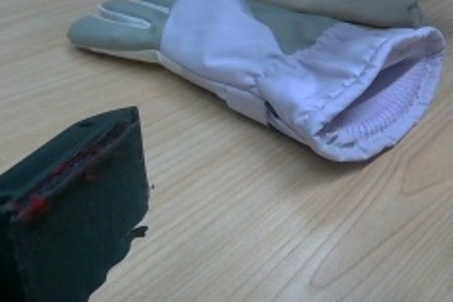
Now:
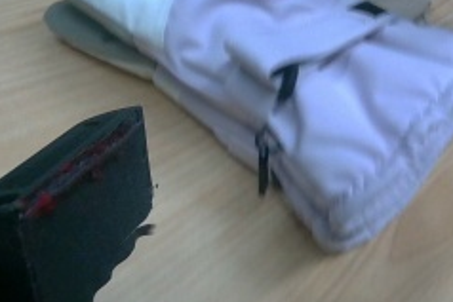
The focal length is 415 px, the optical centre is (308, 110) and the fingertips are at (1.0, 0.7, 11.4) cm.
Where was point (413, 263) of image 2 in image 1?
[426, 193]
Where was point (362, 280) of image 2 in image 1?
[375, 211]
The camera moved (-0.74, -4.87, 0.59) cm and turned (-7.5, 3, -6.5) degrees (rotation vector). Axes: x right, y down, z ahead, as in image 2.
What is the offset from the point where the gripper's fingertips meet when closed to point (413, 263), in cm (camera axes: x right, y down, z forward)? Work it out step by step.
In image 1: (426, 193)
Lens distortion: small
Without the rotation = (426, 193) rotated by (7.5, -3, 6.5) degrees = (394, 148)
Shift in y = 148 − 263 = -115 px
Pixels from centre = 148 − 110 = 38 px
Depth = (focal length × move down − pixels from centre × move ahead) ÷ shift = (415 × (-4.87) − 38 × 0.59) ÷ (-115) = (-2021.05 − 22.42) ÷ (-115) = -2043.47 ÷ (-115) = 17.8 cm
Right of the camera = (x − centre x) × depth ÷ focal length = (413 − 308) × 17.8 ÷ 415 = 4.5 cm
Down from the camera = (y − centre y) × depth ÷ focal length = (263 − 110) × 17.8 ÷ 415 = 6.6 cm
Offset = (right, down, depth) − fingertips = (4.5, 6.6, 17.8) − (1.0, 0.7, 11.4) = (3.5, 5.9, 6.4) cm
Between the fingers? no
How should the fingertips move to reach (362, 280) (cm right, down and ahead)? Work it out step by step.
In image 1: (375, 211)
Lens distortion: small
Without the rotation = (375, 211) rotated by (7.5, -3, 6.5) degrees = (343, 160)
Shift in y = 160 − 280 = -120 px
Pixels from centre = 160 − 110 = 50 px
Depth = (focal length × move down − pixels from centre × move ahead) ÷ shift = (415 × (-4.87) − 50 × 0.59) ÷ (-120) = (-2021.05 − 29.5) ÷ (-120) = -2050.55 ÷ (-120) = 17.1 cm
Right of the camera = (x − centre x) × depth ÷ focal length = (362 − 308) × 17.1 ÷ 415 = 2.2 cm
Down from the camera = (y − centre y) × depth ÷ focal length = (280 − 110) × 17.1 ÷ 415 = 7.0 cm
Offset = (right, down, depth) − fingertips = (2.2, 7.0, 17.1) − (1.0, 0.7, 11.4) = (1.2, 6.3, 5.7) cm
Between the fingers? no
